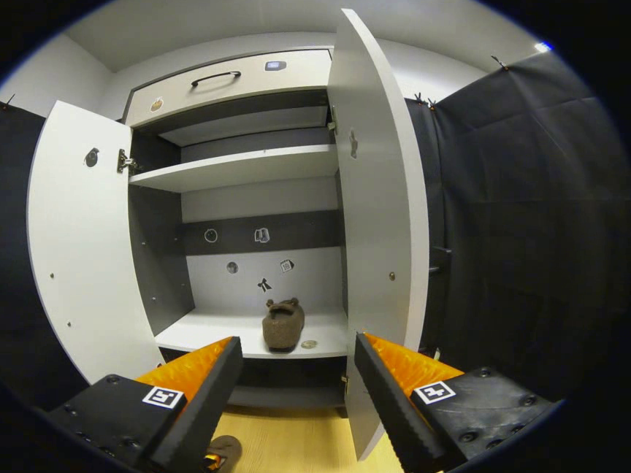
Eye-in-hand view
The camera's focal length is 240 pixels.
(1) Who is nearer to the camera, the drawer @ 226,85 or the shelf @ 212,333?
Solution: drawer
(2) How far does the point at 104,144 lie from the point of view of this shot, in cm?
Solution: 28.4
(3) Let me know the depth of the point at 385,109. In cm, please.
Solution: 16.2
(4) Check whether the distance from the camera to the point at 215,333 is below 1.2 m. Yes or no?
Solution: Yes.
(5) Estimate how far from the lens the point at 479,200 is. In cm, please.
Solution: 86.4
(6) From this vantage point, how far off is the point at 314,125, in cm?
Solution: 61.4
